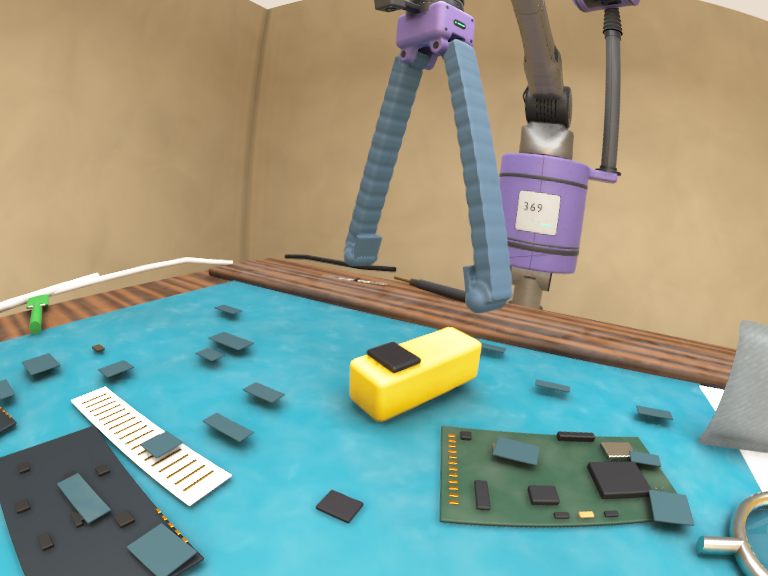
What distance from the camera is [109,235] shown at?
1836 millimetres

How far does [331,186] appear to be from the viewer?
8.132 feet

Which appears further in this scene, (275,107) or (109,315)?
(275,107)

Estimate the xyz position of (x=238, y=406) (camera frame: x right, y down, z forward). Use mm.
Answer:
(-158, 129, 398)

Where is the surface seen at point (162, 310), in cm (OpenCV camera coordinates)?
(-41.0, 4.2, 65.3)

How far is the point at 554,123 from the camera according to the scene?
1056 mm

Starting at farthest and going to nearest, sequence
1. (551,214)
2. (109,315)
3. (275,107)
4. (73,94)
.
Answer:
1. (275,107)
2. (73,94)
3. (551,214)
4. (109,315)

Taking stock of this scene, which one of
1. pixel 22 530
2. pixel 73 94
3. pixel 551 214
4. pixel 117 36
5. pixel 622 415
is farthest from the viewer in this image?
pixel 117 36

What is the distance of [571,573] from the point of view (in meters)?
0.209

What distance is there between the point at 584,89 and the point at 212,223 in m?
2.477

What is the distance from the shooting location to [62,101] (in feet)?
4.477

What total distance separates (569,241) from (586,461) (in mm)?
880

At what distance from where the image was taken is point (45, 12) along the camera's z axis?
1079mm

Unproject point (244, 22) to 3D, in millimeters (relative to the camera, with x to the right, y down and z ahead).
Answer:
(-1009, -1921, 2295)

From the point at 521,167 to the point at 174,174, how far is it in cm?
206.2

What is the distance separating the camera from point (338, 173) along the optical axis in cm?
244.0

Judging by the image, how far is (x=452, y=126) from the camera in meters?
2.083

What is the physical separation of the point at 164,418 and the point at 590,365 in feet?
2.024

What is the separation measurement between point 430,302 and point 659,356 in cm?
47.6

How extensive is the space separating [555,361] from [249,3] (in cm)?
304.5

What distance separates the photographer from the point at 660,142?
5.297 ft

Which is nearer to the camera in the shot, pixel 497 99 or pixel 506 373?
pixel 506 373

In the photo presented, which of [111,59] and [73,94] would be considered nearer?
[73,94]
